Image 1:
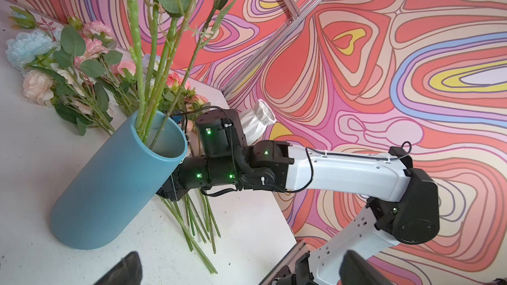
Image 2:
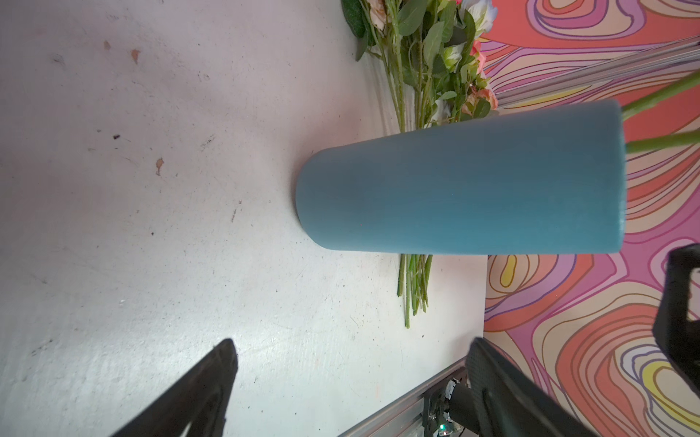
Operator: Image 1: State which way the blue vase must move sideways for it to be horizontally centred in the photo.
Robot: right
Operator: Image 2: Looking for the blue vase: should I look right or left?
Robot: right
